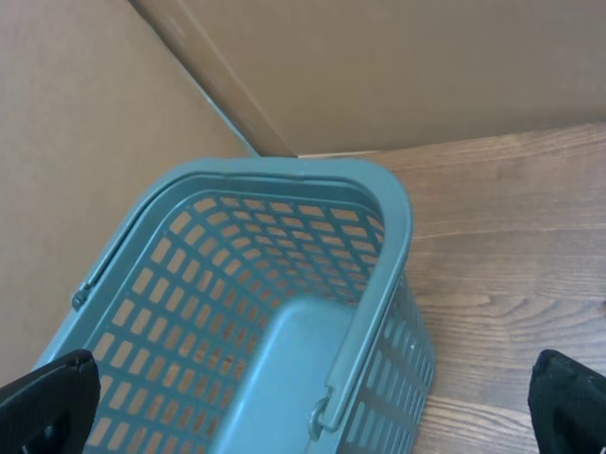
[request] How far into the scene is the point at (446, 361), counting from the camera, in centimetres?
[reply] 46.3
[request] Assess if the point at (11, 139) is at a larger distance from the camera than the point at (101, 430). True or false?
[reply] True
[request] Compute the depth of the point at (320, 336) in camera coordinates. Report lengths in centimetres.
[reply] 53.8
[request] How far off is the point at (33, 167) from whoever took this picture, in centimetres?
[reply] 53.1
